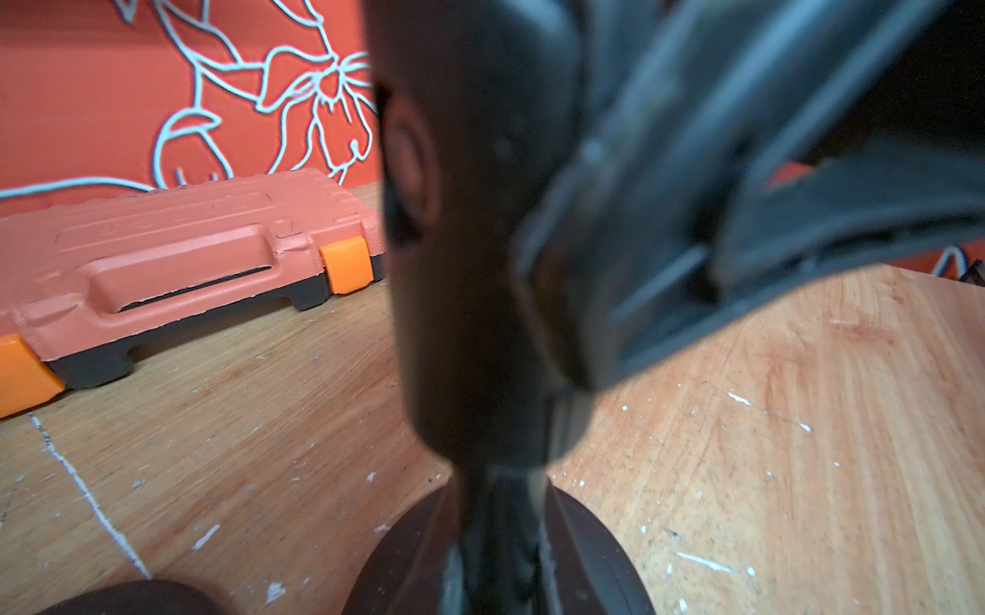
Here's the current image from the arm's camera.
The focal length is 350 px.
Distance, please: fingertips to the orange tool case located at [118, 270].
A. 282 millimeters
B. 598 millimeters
A
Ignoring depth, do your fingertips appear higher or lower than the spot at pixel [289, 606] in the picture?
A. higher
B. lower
A
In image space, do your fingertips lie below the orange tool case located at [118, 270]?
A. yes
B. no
A
